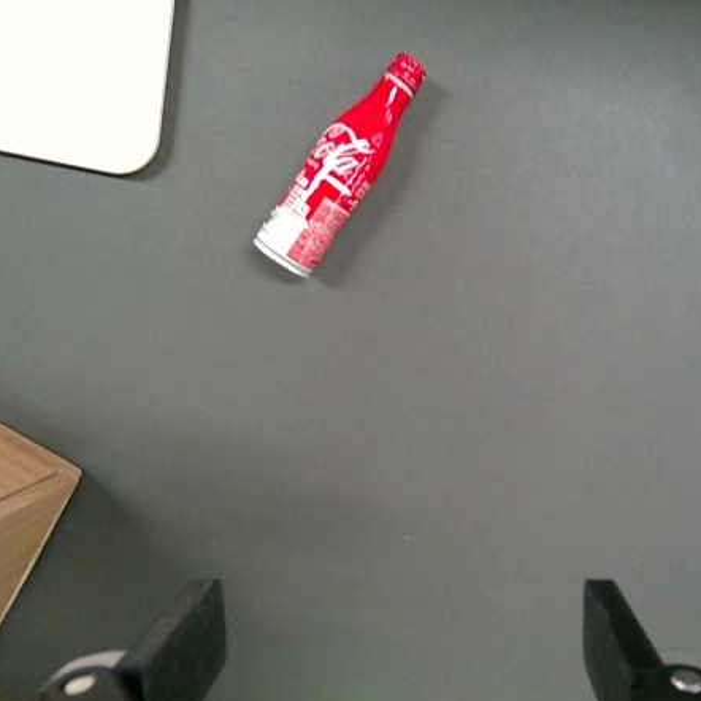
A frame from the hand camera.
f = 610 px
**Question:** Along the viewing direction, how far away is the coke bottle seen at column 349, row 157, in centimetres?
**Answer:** Approximately 46.0 centimetres.

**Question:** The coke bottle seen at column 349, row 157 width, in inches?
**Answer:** I'd estimate 2.0 inches.

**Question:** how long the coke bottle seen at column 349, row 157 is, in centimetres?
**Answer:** It measures roughly 18.7 centimetres.

